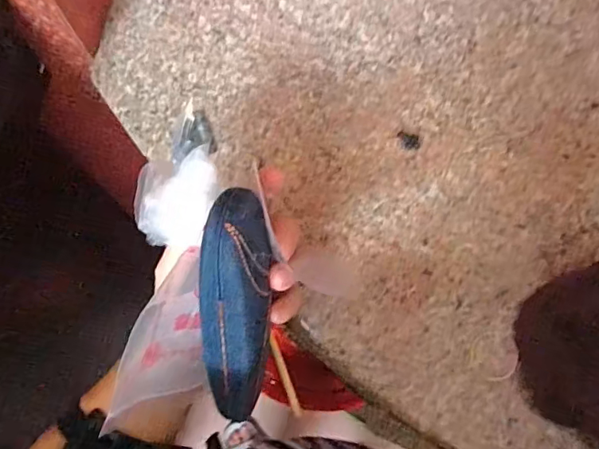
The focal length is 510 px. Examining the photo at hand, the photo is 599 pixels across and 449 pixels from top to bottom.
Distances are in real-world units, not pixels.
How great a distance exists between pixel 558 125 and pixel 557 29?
8.8 centimetres

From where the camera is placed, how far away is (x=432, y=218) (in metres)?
0.39

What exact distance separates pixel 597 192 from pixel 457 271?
0.13 meters

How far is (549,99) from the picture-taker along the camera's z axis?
420mm

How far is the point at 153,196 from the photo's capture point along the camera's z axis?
0.928 ft

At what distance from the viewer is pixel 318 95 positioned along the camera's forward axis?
0.42m

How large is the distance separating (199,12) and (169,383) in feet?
1.05

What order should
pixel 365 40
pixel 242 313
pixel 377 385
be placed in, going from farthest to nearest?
pixel 365 40 → pixel 377 385 → pixel 242 313

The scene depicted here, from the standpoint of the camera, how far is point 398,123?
414 mm

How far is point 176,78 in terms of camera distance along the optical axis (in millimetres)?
431

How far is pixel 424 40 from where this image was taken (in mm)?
440

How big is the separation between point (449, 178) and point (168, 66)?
0.25m

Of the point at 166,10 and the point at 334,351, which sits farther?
the point at 166,10

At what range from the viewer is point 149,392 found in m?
0.28

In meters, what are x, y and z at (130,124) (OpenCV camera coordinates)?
(-0.139, -0.080, 0.418)

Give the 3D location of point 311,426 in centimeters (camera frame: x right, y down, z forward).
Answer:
(2.9, 53.9, 130.5)

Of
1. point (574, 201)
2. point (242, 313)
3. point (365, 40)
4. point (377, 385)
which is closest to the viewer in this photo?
point (242, 313)

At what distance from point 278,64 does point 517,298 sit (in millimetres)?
266

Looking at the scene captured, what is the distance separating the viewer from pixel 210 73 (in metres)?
0.43

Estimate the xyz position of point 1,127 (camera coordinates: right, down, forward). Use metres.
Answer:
(-0.232, -0.074, 0.395)

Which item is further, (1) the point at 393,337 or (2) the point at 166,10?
(2) the point at 166,10

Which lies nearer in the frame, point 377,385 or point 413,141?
point 377,385

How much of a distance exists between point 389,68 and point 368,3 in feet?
0.22
